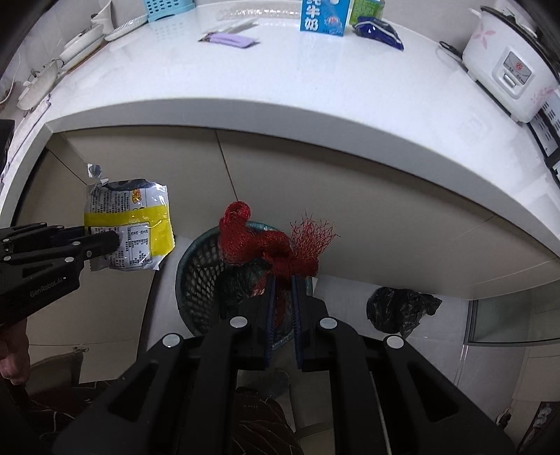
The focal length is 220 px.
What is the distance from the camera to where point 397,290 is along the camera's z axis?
81.7 centimetres

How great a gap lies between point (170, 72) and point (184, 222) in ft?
1.681

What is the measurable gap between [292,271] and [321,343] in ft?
0.190

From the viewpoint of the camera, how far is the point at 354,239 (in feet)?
1.361

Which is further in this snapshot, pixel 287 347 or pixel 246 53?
pixel 287 347

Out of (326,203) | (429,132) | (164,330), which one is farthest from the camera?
(164,330)

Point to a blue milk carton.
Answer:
(324, 15)

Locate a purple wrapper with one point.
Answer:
(231, 38)

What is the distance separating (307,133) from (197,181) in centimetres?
24.0

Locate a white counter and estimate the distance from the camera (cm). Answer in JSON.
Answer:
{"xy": [314, 80], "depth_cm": 15.9}

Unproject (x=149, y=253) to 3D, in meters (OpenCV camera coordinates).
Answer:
(-0.115, 0.022, 0.156)

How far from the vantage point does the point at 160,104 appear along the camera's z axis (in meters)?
0.157

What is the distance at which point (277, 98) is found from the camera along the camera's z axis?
147mm

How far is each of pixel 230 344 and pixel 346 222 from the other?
0.316 meters

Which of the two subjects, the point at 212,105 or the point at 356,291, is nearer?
the point at 212,105

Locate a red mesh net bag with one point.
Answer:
[269, 245]

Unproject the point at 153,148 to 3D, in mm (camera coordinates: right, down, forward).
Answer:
(-197, -119, 262)

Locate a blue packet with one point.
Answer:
(378,29)

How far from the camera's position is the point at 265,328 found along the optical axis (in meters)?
0.075

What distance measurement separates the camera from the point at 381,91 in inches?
6.33

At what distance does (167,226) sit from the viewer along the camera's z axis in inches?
6.31

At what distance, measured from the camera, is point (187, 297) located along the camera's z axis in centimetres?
40.4

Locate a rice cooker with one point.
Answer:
(507, 66)
